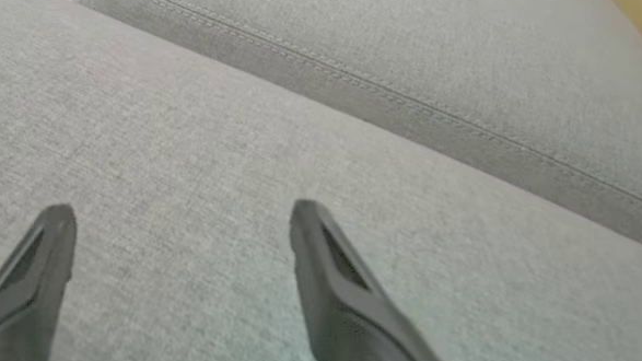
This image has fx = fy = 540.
The spot at (447, 115) lies at roughly 39.6cm from the camera.
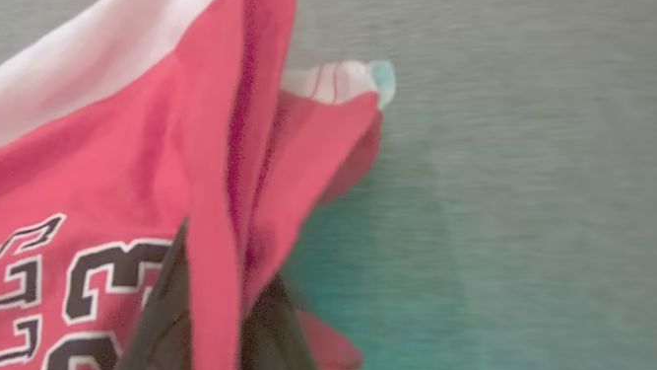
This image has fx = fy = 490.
The spot at (561, 257) lies at roughly 13.6cm from the camera.
